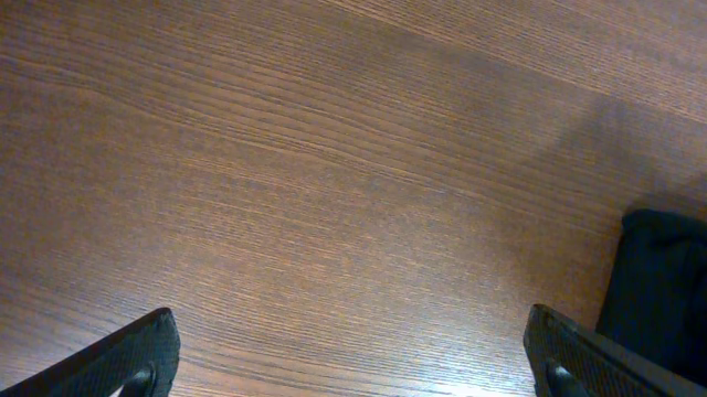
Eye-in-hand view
tcp to the black fabric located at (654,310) along the approach axis, how far
A. 3 cm
B. 7 cm
C. 28 cm
D. 14 cm
-> D
Which side of the fingers is the black fabric on, and how far over?
A. left 23 cm
B. right 23 cm
-> B
